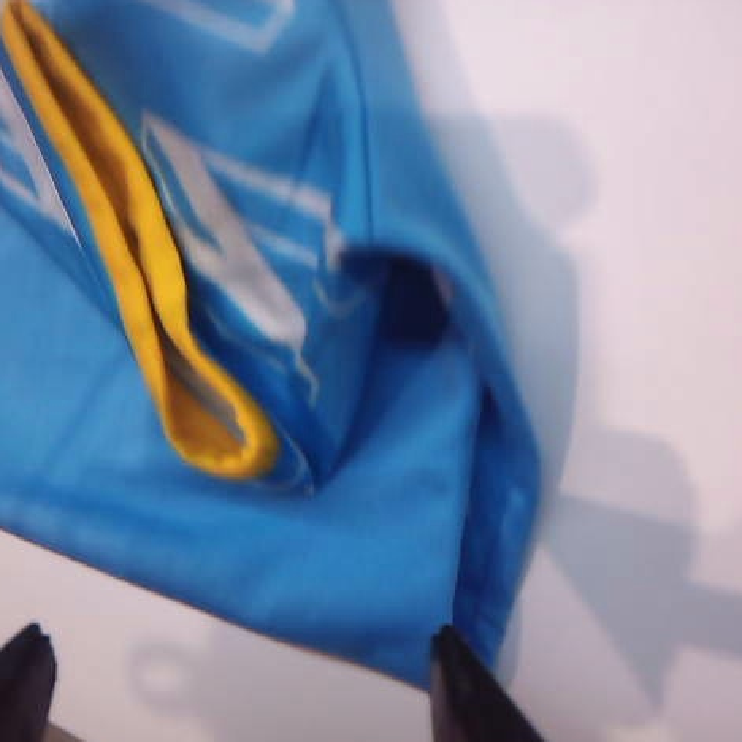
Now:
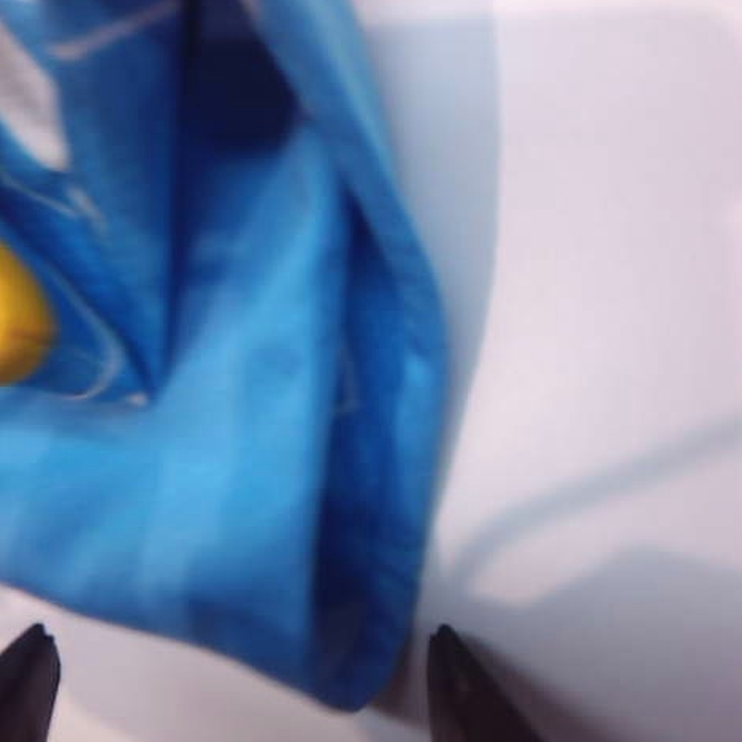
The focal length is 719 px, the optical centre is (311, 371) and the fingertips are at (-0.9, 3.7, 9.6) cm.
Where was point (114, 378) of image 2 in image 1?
[302, 478]
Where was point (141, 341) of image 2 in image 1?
[321, 455]
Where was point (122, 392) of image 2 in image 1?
[304, 487]
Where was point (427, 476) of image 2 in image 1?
[518, 565]
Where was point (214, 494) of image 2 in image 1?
[372, 561]
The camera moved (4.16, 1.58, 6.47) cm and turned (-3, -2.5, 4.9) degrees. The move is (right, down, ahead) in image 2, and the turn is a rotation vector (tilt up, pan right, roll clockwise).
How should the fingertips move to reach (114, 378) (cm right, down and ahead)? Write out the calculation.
In image 1: (302, 478)
Lens distortion: small
Corrected for the turn = (302, 478) rotated by (3, 2.5, -4.9) degrees = (341, 439)
Parallax in x = 341 - 114 = 227 px
Pixels from centre = 341 - 311 = 30 px
Depth = (focal length * move right - pixels from centre * move ahead) / parallax = (719 * 4.16 - 30 * 6.47) / 227 = (2991.04 - 194.1) / 227 = 2796.94 / 227 = 12.3 cm
Right of the camera = (x - centre x) * depth / focal length = (114 - 311) * 12.3 / 719 = -3.4 cm
Down from the camera = (y - centre y) * depth / focal length = (378 - 371) * 12.3 / 719 = 0.1 cm
From the fingertips = (right, down, depth) - fingertips = (-3.4, 0.1, 12.3) - (-0.9, 3.7, 9.6) = (-2.5, -3.6, 2.7) cm
Between the fingers? no
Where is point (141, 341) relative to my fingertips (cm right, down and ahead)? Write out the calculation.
In image 1: (321, 455)
Lens distortion: small
Corrected for the turn = (321, 455) rotated by (3, 2.5, -4.9) degrees = (358, 415)
Parallax in x = 358 - 141 = 217 px
Pixels from centre = 358 - 311 = 47 px
Depth = (focal length * move right - pixels from centre * move ahead) / parallax = (719 * 4.16 - 47 * 6.47) / 217 = (2991.04 - 304.09) / 217 = 2686.95 / 217 = 12.4 cm
Right of the camera = (x - centre x) * depth / focal length = (141 - 311) * 12.4 / 719 = -2.9 cm
Down from the camera = (y - centre y) * depth / focal length = (341 - 371) * 12.4 / 719 = -0.5 cm
From the fingertips = (right, down, depth) - fingertips = (-2.9, -0.5, 12.4) - (-0.9, 3.7, 9.6) = (-2.0, -4.2, 2.8) cm
Between the fingers? no
